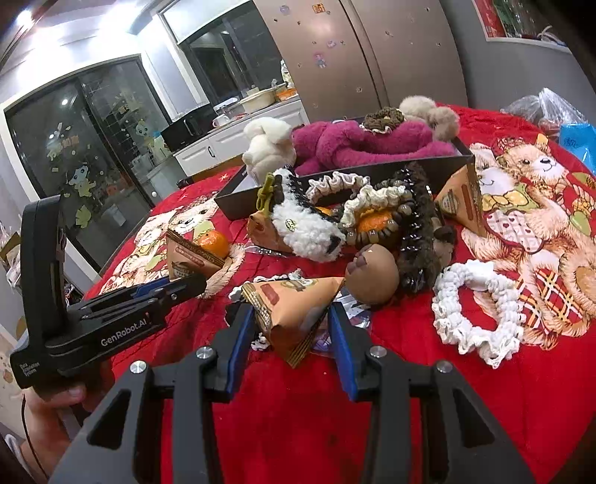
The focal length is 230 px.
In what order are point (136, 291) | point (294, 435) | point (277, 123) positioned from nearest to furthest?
point (294, 435) → point (136, 291) → point (277, 123)

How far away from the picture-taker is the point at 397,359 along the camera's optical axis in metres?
0.072

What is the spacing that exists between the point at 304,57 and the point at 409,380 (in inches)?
49.08

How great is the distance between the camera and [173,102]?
1786 mm

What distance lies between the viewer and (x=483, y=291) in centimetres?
11.0

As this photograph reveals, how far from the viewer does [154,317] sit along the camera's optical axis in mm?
116

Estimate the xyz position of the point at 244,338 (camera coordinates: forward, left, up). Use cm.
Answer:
(9.2, 2.0, -3.9)

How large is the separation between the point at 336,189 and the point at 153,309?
0.173 meters

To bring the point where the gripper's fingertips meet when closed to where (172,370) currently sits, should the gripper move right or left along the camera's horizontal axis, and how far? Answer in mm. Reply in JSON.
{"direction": "left", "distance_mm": 46}

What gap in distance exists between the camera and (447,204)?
0.516 feet

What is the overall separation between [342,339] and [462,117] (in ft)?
1.481

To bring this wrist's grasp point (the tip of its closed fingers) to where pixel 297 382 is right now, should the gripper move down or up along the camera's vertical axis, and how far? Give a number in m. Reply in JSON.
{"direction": "down", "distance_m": 0.045}

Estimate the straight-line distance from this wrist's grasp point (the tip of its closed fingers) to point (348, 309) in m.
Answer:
0.040

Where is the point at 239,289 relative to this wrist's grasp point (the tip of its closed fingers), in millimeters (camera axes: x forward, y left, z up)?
(53, 44, 4)

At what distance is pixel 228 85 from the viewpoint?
5.712 feet

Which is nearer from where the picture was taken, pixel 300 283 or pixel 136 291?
pixel 300 283

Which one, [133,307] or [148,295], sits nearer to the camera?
[133,307]

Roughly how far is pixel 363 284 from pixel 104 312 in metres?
0.169

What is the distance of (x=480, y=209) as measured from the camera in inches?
5.24

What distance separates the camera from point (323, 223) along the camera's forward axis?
0.455ft

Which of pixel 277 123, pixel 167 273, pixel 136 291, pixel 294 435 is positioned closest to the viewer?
pixel 294 435

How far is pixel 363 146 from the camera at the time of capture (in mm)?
238

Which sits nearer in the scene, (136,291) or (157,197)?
(136,291)

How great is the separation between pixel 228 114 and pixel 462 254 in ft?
6.728

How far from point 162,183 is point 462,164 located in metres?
2.286

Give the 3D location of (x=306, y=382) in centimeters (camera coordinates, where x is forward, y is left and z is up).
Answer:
(12.1, -0.9, -8.0)

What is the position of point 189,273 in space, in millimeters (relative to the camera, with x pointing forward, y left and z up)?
(184, 89, -21)
